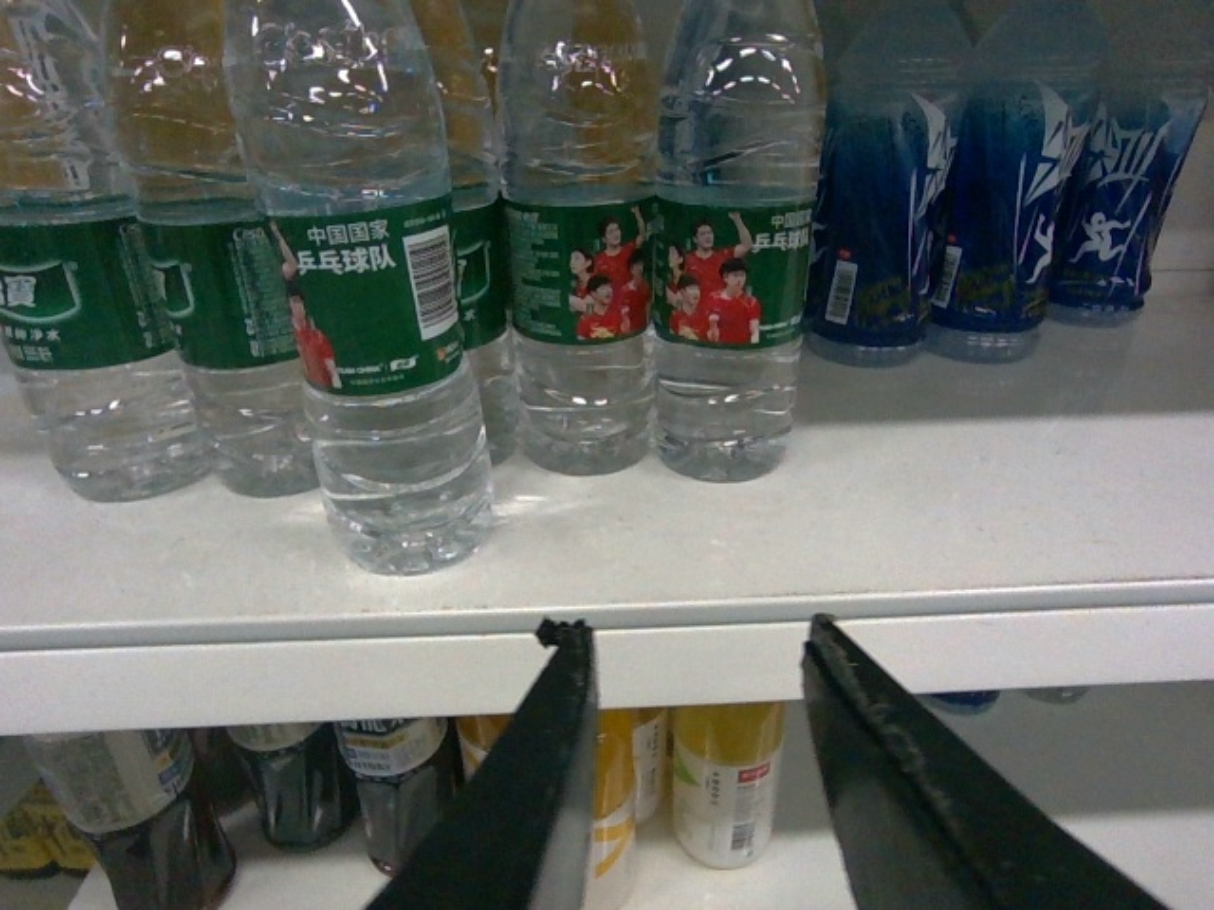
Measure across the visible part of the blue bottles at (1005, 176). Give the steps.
True size ≈ 6.0 cm
Opposite edges: (951, 167), (1063, 187)
Size in pixels = sqrt((1063 - 951)^2 + (187 - 167)^2) = 114 px
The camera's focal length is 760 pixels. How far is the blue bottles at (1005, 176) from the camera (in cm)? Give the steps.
Distance = focal length * true size / size in pixels = 760 * 6.0 / 114 = 40.0 cm
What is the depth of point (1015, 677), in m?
0.27
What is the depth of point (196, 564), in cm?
28.4
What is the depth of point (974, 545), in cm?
29.4
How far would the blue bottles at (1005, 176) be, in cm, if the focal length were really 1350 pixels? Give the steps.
Distance = focal length * true size / size in pixels = 1350 * 6.0 / 114 = 71.1 cm
